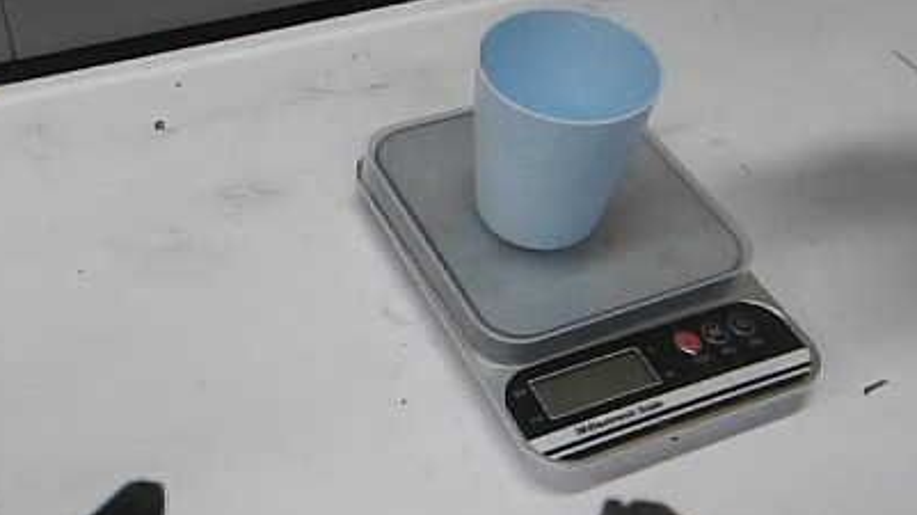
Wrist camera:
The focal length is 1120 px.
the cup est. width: 68 millimeters.
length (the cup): 99 millimeters.
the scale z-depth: 487 millimeters.
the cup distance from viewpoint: 427 millimeters.
